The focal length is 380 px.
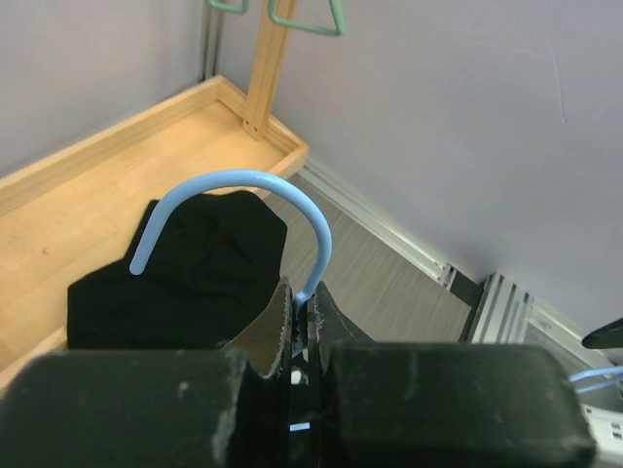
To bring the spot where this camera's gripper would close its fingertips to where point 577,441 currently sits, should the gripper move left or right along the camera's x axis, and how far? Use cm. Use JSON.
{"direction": "right", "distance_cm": 2.4}

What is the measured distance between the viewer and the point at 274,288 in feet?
1.86

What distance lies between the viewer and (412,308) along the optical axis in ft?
2.18

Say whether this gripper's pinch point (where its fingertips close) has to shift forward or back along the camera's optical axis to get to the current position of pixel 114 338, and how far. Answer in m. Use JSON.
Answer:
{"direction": "forward", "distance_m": 0.317}

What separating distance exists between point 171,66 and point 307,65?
26.3 centimetres

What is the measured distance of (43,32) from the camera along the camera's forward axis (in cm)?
48.1

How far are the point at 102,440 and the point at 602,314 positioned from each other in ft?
2.85

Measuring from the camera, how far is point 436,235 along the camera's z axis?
0.78m

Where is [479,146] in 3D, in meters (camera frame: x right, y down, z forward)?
(0.270, -0.144, 0.614)

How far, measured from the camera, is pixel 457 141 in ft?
2.07

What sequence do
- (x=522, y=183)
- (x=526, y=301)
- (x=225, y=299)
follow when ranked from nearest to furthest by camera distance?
(x=225, y=299), (x=522, y=183), (x=526, y=301)

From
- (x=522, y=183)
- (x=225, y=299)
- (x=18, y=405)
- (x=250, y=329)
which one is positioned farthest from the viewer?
(x=522, y=183)

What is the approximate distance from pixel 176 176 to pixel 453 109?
468 mm

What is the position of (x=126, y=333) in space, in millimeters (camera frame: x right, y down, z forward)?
(-235, 123, 479)

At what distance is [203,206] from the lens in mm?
570

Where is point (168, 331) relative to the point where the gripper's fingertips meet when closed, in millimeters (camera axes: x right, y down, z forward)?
(-185, 106, 352)

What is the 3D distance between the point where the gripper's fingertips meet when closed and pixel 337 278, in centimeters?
50.7

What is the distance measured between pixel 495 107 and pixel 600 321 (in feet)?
1.50

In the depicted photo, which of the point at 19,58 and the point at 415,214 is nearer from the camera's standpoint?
the point at 19,58

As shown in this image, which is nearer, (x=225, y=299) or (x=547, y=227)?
(x=225, y=299)

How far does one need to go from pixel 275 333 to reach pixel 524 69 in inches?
22.53

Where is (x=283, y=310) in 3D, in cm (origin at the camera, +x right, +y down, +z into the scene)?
(-0.8, 2.1, 10.8)

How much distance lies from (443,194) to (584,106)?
0.26 m

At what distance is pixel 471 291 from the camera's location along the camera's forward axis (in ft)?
2.45

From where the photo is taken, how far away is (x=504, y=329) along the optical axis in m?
0.70

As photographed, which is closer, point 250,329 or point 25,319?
point 250,329

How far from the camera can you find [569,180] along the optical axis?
572 millimetres
